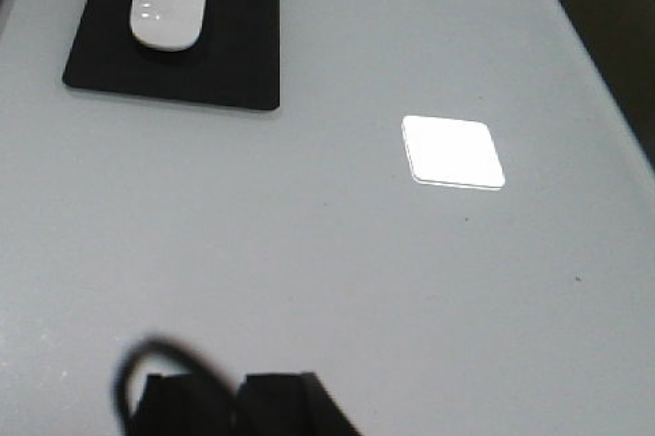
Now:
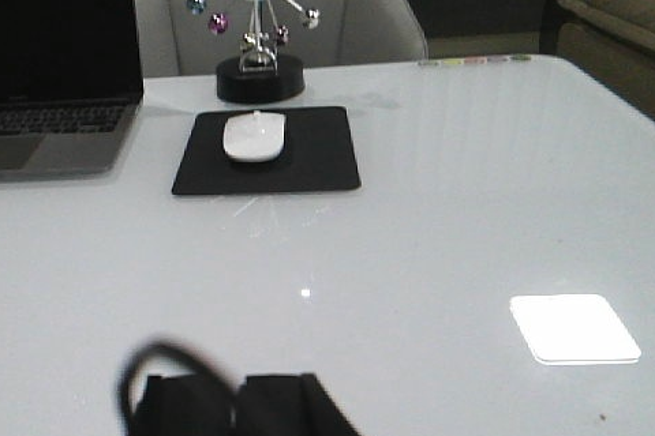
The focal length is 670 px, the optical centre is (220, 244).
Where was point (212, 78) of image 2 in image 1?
out of view
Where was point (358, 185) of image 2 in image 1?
[276, 105]
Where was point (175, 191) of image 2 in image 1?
[67, 79]
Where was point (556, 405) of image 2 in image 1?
[427, 431]
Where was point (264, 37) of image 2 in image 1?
out of view
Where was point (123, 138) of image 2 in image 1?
out of view
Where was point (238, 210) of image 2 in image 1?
[140, 121]
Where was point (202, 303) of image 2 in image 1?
[89, 259]
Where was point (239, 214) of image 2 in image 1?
[141, 128]
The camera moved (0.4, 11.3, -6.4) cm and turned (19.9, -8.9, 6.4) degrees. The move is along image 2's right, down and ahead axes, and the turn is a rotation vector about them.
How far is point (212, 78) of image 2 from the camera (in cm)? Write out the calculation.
In image 1: out of view, so can't triangulate
Depth by eye: about 87.0 cm
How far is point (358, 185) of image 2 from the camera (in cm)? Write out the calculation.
In image 1: (276, 105)
Lens distortion: small
Without the rotation = (276, 105) rotated by (-19.9, 8.9, -6.4) degrees = (379, 328)
Shift in y = 328 - 185 = 143 px
Pixels from centre = 328 - 244 = 84 px
Depth = (focal length * move down - pixels from centre * move ahead) / shift = (670 * 11.3 - 84 * (-6.4)) / 143 = (7571 - (-537.6)) / 143 = 8108.6 / 143 = 56.7 cm
